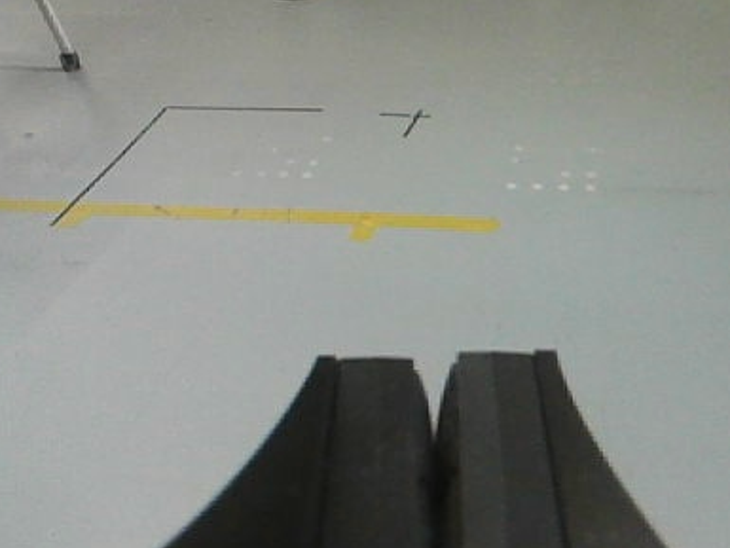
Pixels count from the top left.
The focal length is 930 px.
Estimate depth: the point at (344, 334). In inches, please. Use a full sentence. From the viewpoint of this photo, the point at (344, 334) is 60.7 inches away.
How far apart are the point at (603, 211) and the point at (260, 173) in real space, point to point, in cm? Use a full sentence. The vector from the point at (603, 211) to the point at (260, 173) has a length of 72.9 centimeters.
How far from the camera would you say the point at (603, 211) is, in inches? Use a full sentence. Measured from the camera, the point at (603, 211) is 68.3 inches away.
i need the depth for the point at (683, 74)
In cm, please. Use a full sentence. The estimated depth of the point at (683, 74) from the camera is 215.8 centimeters.
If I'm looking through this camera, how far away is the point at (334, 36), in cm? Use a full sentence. In camera coordinates, the point at (334, 36) has a depth of 259.8 centimeters.
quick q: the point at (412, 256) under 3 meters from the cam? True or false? true
